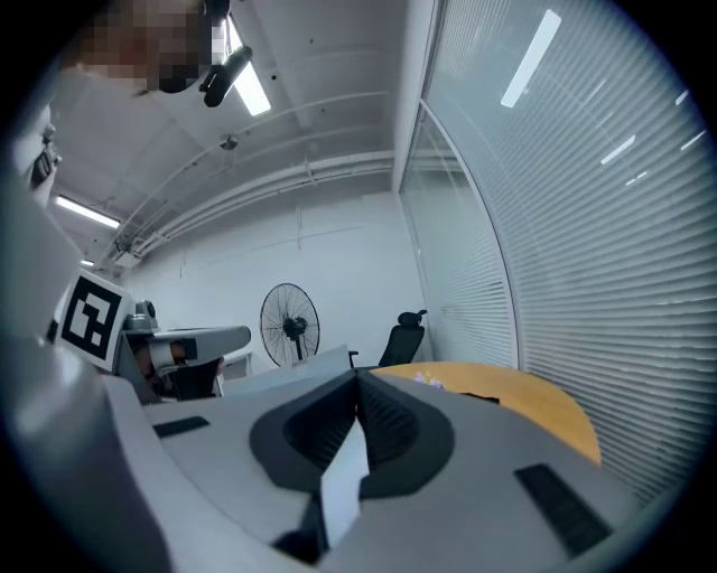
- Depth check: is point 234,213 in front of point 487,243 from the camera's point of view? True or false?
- false
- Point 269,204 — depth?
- roughly 2.22 m
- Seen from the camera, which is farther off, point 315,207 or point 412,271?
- point 315,207
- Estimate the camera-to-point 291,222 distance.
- roughly 2.14 m
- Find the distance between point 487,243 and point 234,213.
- roughly 3.27 m
